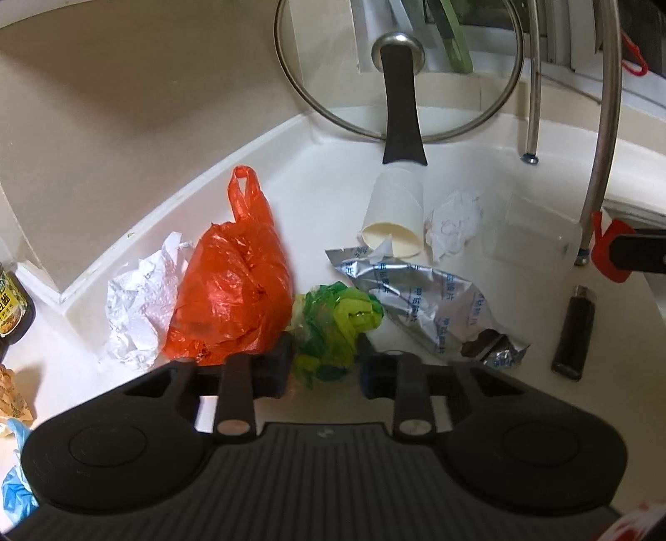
### does the point at x=221, y=438 exceed 2 cm in distance from the camera
Yes or no?
Yes.

### What's the as-the-crow-flies distance from the point at x=221, y=438 to the point at x=190, y=401? (Unit: centimeters)
2.3 cm.

### Of the point at x=436, y=362 and the point at x=190, y=401, which is a longer way from the camera?
The point at x=436, y=362.

